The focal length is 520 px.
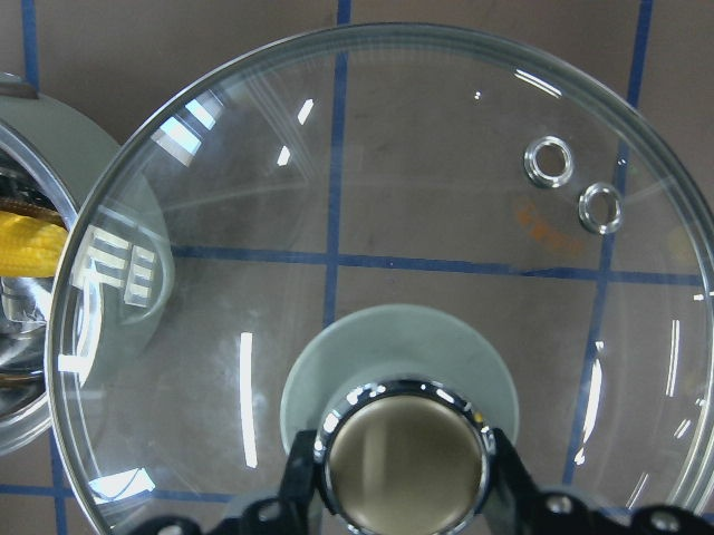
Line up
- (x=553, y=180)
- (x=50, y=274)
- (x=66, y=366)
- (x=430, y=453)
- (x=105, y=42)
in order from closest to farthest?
1. (x=430, y=453)
2. (x=66, y=366)
3. (x=553, y=180)
4. (x=50, y=274)
5. (x=105, y=42)

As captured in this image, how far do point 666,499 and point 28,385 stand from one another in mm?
426

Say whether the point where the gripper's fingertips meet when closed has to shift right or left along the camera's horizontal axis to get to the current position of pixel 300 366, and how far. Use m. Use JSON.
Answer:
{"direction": "left", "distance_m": 0.027}

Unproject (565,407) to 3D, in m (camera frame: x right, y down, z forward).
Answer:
(0.158, 0.113, 0.404)

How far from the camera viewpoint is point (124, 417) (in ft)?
0.620

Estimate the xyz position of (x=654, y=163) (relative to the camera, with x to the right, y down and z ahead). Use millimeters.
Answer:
(77, -27, 136)

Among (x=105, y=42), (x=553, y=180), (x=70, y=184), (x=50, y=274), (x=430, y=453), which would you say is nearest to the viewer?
(x=430, y=453)

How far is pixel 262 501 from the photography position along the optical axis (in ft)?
0.369

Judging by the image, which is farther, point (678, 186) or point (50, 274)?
point (50, 274)

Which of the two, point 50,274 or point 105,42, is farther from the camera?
point 105,42

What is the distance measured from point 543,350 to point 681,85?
0.244 m

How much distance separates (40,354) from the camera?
404 millimetres

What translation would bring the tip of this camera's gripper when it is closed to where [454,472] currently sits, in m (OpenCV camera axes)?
(0.011, -0.009, -0.034)

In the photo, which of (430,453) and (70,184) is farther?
(70,184)

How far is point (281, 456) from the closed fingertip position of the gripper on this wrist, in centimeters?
8.8

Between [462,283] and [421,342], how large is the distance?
0.317 meters

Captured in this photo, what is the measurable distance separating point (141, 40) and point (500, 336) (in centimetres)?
37.6

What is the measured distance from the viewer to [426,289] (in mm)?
440

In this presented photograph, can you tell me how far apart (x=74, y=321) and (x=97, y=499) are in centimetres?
5.3

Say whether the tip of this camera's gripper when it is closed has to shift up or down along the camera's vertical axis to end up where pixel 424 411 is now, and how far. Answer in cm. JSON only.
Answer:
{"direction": "up", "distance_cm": 2.4}

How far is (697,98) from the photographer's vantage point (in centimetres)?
42.1

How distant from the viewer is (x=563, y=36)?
1.336ft

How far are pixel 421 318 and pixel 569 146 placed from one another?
12.4cm

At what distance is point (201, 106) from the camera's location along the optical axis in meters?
0.149

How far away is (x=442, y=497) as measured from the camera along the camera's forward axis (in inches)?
4.93

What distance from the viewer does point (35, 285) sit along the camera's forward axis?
0.398 m

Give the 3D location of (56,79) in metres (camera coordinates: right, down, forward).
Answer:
(-0.243, -0.146, 0.405)
